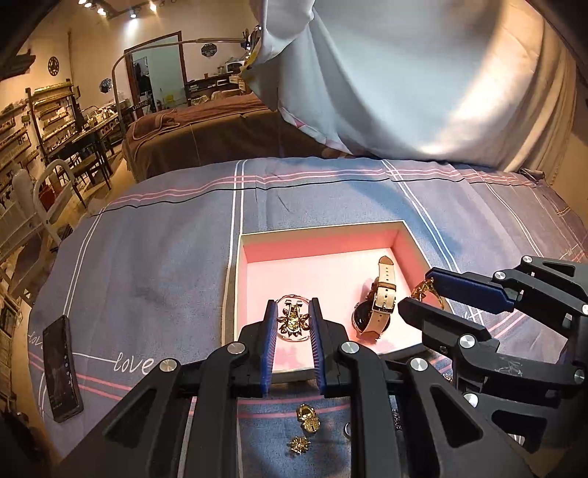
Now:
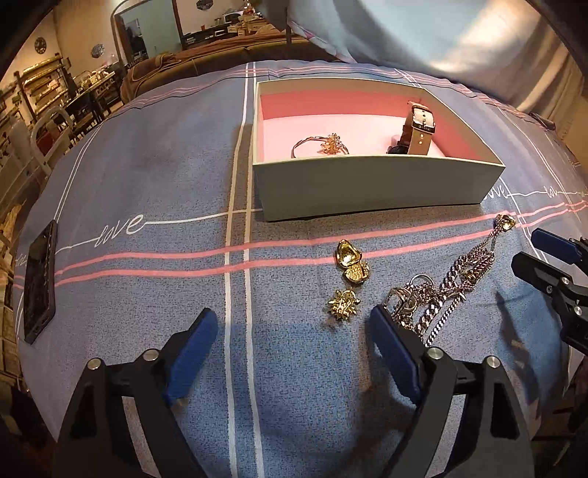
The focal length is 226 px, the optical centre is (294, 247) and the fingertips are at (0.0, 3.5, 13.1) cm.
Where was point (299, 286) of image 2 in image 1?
[271, 430]
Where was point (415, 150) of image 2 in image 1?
[373, 326]
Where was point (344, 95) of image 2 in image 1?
[321, 241]
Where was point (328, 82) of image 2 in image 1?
[306, 232]
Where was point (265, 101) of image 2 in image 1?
[248, 248]
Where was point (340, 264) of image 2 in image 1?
[299, 418]
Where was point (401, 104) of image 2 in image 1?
[378, 239]
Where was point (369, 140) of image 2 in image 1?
[341, 293]
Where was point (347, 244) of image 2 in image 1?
[305, 406]
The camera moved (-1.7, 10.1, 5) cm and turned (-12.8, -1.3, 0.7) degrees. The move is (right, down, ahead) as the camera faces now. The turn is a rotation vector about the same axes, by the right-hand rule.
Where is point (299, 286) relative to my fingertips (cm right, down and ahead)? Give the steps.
In image 1: (271, 430)
Lens distortion: too large to triangulate
Estimated depth ≈ 13.0 cm
Right of the camera = (x - centre x) * depth / focal length = (299 - 294) * 13.0 / 226 = 0.3 cm
Down from the camera = (y - centre y) * depth / focal length = (286 - 247) * 13.0 / 226 = 2.2 cm
Offset = (right, down, depth) - fingertips = (0.3, 2.2, 13.0) - (0.0, 3.5, 13.1) = (0.3, -1.3, -0.1) cm
If I closed now, would that point be between the fingertips? maybe
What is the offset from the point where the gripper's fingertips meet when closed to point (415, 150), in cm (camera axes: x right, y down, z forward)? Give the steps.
In image 1: (373, 326)
Lens distortion: too large to triangulate
Estimated depth ≈ 14.4 cm
Right of the camera ≈ 9.3 cm
Down from the camera ≈ -7.5 cm
Offset = (right, down, depth) - fingertips = (9.3, -7.5, 14.4) - (0.0, 3.5, 13.1) = (9.3, -11.0, 1.3) cm
If I closed now, would that point be between the fingertips? no
